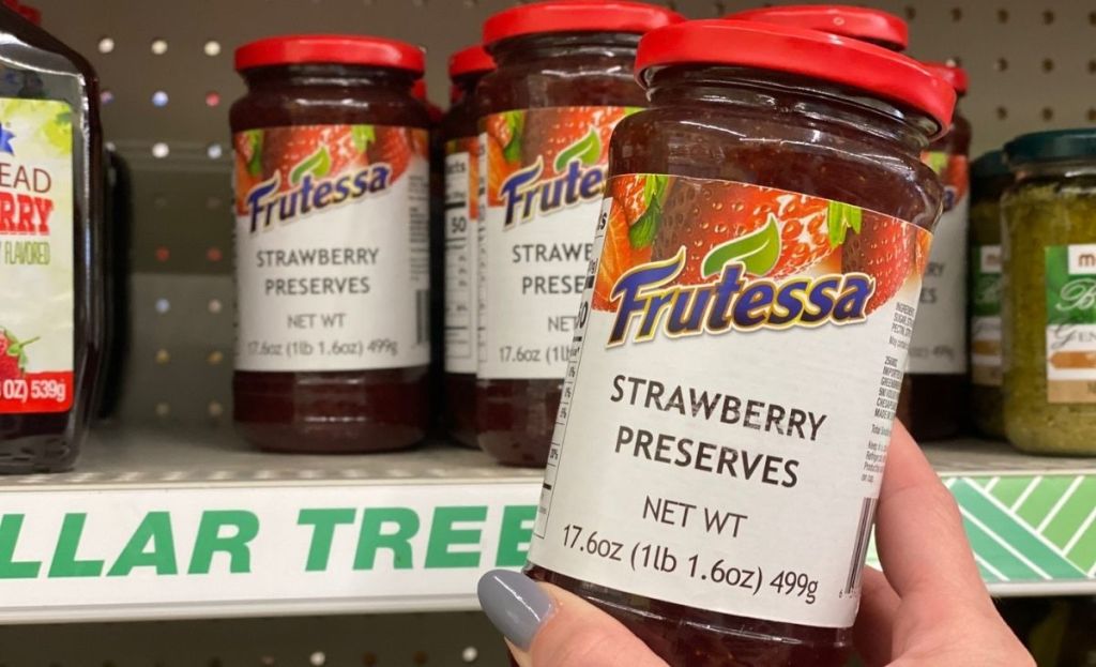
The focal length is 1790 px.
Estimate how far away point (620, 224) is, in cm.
40.2
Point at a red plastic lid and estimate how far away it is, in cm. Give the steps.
Location: (801, 60)
Endpoints: (644, 36), (954, 91)
Span in the image = sqrt((954 - 644)^2 + (91 - 36)^2) = 315 px
Actual span: about 6.8 cm
Distance from the camera = focal length * actual span / span in the image = 1790 * 6.8 / 315 = 38.6 cm
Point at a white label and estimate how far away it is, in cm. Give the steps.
Location: (730, 405)
Endpoints: (684, 603), (779, 191)
Span in the image = sqrt((779 - 684)^2 + (603 - 191)^2) = 423 px
Actual span: about 9.2 cm
Distance from the camera = focal length * actual span / span in the image = 1790 * 9.2 / 423 = 38.9 cm
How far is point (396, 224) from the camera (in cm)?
57.3
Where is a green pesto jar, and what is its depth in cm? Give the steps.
Location: (986, 293)
Endpoints: (986, 434), (988, 152)
Span in the image = sqrt((988 - 986)^2 + (434 - 152)^2) = 282 px
Actual span: about 10.2 cm
Distance from the camera = focal length * actual span / span in the image = 1790 * 10.2 / 282 = 64.7 cm
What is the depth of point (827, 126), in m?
0.392
